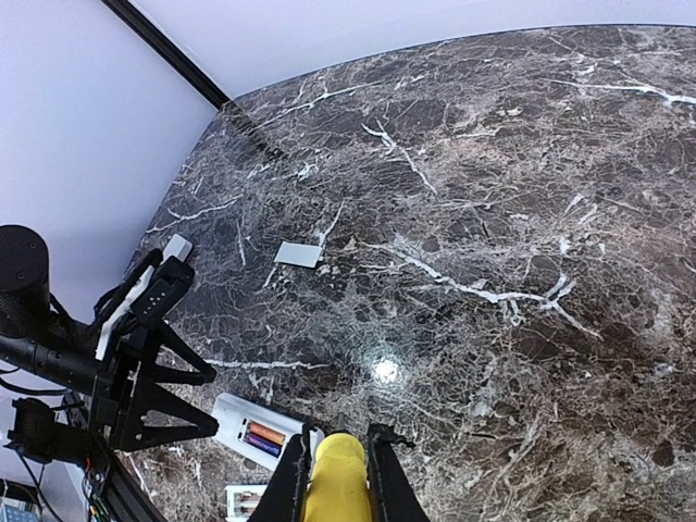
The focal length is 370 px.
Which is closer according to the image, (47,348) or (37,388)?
(47,348)

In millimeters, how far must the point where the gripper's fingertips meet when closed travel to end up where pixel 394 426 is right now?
184

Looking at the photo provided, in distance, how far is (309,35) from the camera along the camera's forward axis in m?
0.567

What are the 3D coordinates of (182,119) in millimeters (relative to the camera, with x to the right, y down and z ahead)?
(-357, -327, 762)

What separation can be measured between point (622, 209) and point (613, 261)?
0.155 ft

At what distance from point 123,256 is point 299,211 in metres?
0.470

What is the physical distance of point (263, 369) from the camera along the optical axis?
351 millimetres

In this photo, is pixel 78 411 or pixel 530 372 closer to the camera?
pixel 530 372

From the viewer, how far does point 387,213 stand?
1.182ft

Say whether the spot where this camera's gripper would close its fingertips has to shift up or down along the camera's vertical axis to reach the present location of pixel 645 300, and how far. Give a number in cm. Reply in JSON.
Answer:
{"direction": "up", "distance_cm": 2.5}

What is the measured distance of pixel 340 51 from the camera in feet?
1.896

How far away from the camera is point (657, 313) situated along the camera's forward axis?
0.614 feet

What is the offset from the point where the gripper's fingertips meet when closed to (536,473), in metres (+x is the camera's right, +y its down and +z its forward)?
(0.127, 0.084, 0.095)

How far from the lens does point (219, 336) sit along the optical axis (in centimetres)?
40.9

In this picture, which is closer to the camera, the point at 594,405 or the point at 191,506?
the point at 594,405

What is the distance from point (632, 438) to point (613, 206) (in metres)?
0.175

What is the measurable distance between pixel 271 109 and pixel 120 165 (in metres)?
0.340

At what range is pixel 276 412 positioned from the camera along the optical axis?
302 millimetres

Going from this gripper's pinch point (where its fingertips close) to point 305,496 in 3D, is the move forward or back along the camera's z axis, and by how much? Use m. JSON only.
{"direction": "back", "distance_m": 0.029}

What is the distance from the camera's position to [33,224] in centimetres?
52.9

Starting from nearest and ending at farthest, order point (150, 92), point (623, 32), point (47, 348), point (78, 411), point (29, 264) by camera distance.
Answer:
point (29, 264), point (47, 348), point (623, 32), point (78, 411), point (150, 92)

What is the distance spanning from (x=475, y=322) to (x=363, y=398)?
105mm

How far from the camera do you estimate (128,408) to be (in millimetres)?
219

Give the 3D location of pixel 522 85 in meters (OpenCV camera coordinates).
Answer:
(0.202, -0.193, 0.342)

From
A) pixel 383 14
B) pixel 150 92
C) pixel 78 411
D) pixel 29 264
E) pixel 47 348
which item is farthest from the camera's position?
pixel 150 92

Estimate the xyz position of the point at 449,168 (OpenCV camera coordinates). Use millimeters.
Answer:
(109, -92, 345)

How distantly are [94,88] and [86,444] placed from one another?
66.1 centimetres
